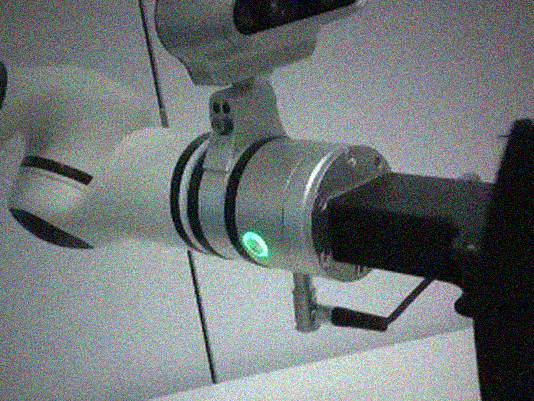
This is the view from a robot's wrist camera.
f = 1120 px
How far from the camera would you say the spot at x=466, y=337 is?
Depth: 34.6 in.
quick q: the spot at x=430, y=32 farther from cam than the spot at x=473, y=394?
Yep.
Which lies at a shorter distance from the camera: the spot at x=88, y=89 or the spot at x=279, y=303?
The spot at x=88, y=89 is nearer.
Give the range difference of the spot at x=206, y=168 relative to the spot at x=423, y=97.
About -15.1 in.
